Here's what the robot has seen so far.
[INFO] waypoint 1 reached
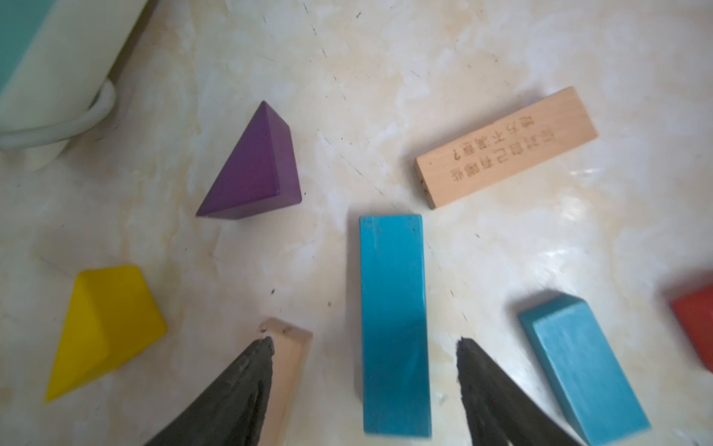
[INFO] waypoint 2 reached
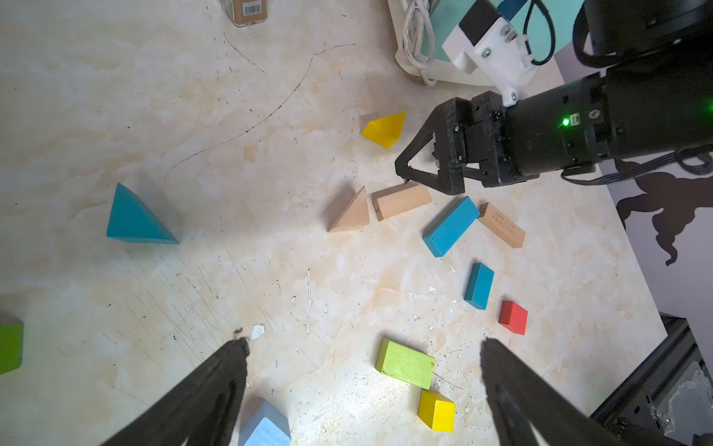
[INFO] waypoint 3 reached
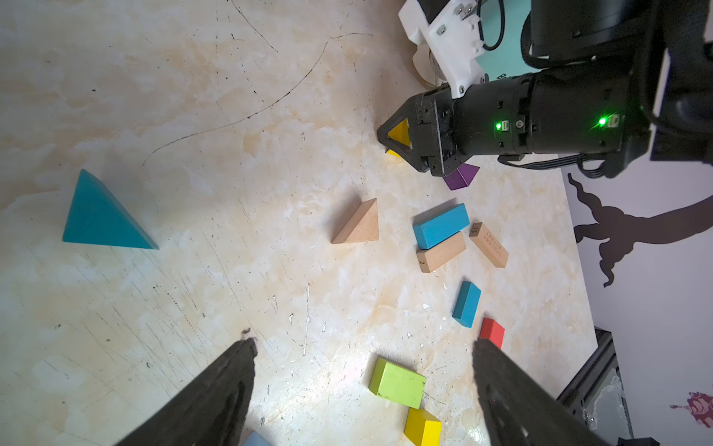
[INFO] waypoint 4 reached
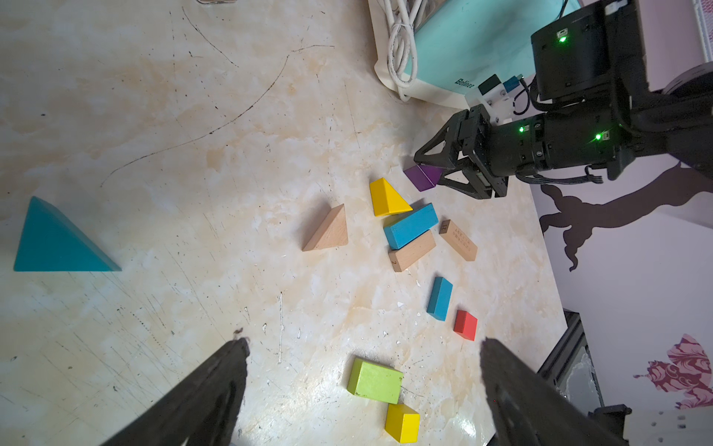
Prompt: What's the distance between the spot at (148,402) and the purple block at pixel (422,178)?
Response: 341 millimetres

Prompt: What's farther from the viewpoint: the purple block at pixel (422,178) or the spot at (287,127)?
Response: the purple block at pixel (422,178)

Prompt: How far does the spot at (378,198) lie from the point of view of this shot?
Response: 308 millimetres

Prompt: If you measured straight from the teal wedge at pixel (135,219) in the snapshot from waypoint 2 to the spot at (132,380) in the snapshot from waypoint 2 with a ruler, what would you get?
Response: 117 millimetres

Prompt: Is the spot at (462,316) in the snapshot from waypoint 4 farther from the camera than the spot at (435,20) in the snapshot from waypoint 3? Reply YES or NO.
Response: YES

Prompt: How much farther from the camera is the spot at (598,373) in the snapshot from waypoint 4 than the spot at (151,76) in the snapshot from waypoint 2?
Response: 366 millimetres

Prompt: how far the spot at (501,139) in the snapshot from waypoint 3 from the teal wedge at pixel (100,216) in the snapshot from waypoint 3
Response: 276 millimetres

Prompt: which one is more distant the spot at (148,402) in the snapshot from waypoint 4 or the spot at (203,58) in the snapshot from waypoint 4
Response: the spot at (203,58) in the snapshot from waypoint 4

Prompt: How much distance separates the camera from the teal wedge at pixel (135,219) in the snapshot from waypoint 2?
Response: 192 millimetres

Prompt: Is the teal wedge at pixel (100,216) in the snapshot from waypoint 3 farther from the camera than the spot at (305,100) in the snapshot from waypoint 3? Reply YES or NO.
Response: NO

